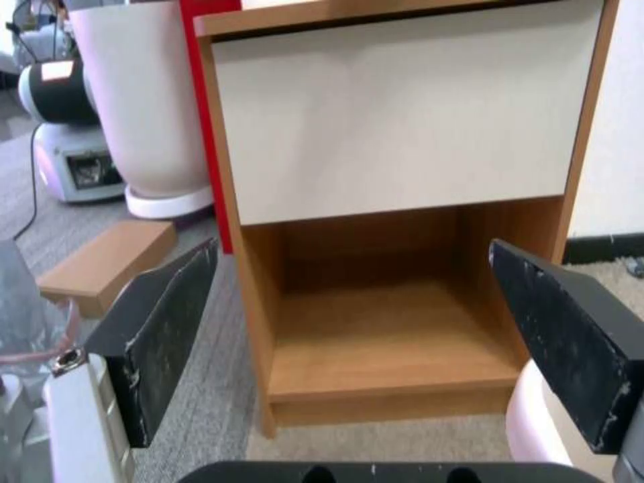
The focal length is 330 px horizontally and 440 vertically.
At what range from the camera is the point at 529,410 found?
0.19 m

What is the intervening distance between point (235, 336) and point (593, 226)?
81.2 centimetres

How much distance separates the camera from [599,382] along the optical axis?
0.08m

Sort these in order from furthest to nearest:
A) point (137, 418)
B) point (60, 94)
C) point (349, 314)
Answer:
point (60, 94), point (349, 314), point (137, 418)

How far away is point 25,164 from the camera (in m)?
1.81

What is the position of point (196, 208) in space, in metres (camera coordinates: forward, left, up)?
(1.011, 0.385, 0.073)

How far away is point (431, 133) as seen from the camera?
0.34m

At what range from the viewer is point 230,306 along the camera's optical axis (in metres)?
0.75

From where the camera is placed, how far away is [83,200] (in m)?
1.25

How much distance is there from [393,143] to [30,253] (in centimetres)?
124.7

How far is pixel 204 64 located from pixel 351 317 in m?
0.39

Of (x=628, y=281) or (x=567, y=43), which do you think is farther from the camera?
(x=628, y=281)

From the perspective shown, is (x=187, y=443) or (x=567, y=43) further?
(x=187, y=443)

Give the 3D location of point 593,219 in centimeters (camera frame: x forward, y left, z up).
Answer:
(73.4, -60.8, 3.6)

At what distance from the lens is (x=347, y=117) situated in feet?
1.08

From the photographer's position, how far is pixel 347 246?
724 millimetres

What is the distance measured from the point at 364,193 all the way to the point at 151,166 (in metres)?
0.79

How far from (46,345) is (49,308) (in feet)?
0.22

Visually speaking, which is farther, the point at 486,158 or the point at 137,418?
the point at 486,158

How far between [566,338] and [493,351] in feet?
1.53

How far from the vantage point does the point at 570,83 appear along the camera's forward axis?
315 millimetres

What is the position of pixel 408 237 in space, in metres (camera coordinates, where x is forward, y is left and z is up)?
(0.717, -0.186, 0.005)

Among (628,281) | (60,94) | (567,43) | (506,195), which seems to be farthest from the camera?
(60,94)
